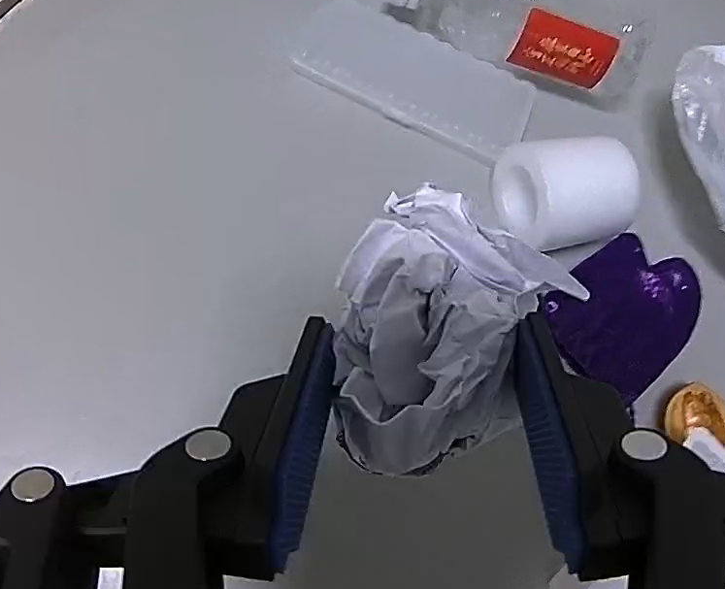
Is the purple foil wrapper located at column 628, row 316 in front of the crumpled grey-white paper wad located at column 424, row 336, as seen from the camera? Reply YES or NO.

NO.

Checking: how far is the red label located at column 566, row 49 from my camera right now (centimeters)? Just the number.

23.6

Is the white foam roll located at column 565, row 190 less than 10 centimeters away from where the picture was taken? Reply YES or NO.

NO.

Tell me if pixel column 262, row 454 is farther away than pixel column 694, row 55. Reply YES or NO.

NO.

